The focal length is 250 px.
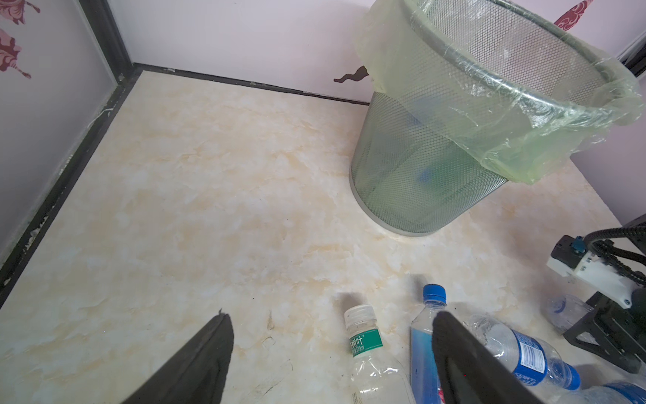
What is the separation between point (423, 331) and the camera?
33.7 cm

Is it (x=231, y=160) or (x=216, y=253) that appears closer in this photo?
(x=216, y=253)

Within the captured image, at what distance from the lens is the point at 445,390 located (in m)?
0.088

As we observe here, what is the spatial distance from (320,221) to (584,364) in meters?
0.456

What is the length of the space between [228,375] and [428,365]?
0.234 meters

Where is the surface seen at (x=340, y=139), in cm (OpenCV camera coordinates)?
(3.9, -12.6, 53.1)

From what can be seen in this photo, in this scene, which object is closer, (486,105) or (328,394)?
(486,105)

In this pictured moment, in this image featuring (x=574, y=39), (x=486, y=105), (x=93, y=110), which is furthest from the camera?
(x=93, y=110)

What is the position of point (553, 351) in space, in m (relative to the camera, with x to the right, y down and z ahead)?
(0.309, 0.187, 0.339)

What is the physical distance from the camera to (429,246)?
442mm

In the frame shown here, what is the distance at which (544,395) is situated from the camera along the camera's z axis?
357 mm

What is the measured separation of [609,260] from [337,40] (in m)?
0.571

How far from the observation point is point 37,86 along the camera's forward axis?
371 mm

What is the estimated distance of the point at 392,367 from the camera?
0.298 metres

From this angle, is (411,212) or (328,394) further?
(411,212)

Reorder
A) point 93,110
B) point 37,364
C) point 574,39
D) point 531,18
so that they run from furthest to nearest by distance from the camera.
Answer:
point 93,110 → point 531,18 → point 574,39 → point 37,364

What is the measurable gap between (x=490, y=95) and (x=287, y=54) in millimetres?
469

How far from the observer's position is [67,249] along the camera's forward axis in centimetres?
32.9

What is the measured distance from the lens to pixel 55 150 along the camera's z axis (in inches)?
16.11

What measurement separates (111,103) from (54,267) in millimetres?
327

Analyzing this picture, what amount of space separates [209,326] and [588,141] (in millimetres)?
328

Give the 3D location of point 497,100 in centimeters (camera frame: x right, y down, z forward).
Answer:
(14.7, -8.0, 20.2)

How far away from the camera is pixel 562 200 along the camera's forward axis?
0.582m
